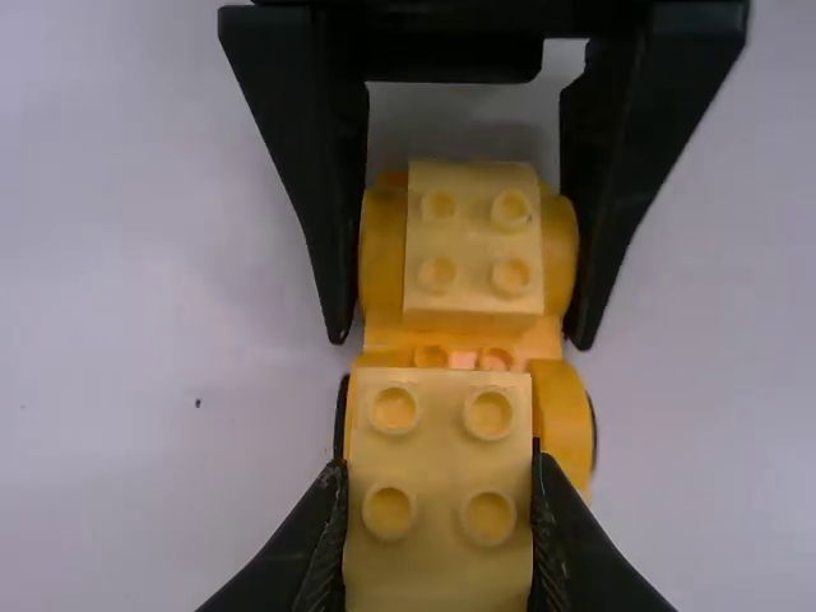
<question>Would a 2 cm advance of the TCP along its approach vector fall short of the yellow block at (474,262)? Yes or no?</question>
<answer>yes</answer>
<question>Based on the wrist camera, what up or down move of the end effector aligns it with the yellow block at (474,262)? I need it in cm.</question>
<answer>3 cm up</answer>
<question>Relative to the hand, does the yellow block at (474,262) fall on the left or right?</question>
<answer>right</answer>
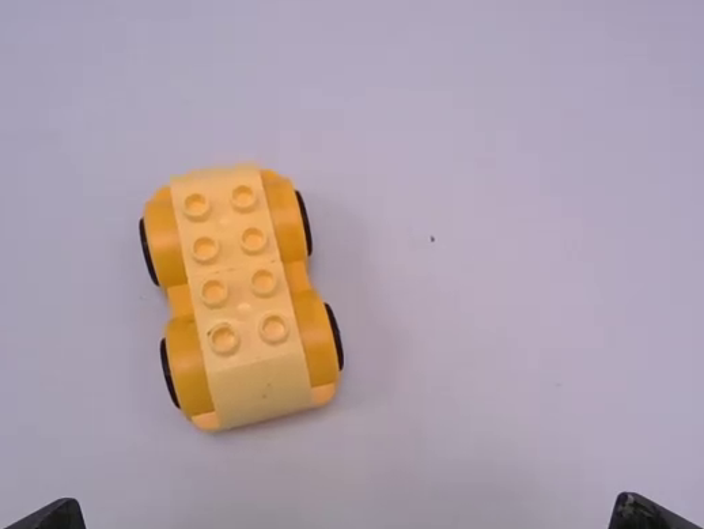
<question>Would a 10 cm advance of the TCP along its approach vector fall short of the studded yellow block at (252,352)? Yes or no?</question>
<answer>no</answer>
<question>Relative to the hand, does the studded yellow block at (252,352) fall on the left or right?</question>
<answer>left</answer>
